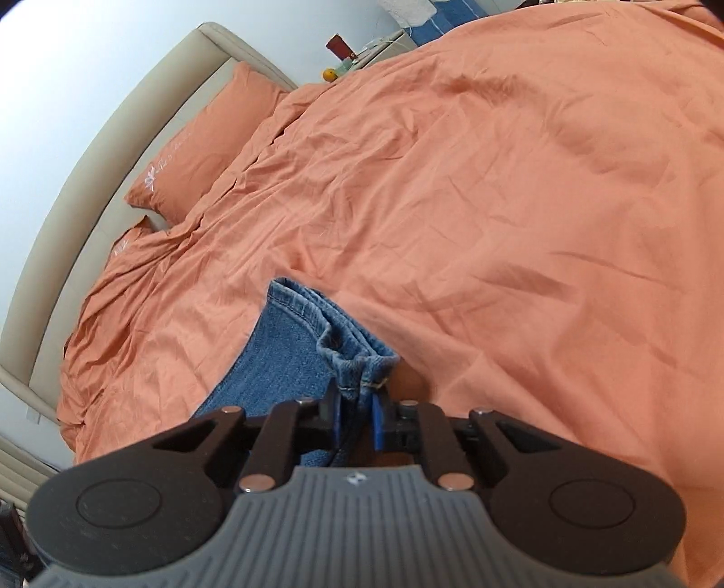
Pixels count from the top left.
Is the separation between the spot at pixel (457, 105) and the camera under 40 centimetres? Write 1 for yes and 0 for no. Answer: 1
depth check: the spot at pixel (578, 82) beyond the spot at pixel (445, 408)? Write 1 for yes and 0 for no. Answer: 1
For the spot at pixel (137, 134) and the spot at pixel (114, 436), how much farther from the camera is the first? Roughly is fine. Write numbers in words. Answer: fifty centimetres
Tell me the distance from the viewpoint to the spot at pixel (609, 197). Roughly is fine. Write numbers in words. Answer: twelve centimetres
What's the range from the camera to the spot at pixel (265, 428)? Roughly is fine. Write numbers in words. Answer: eight centimetres
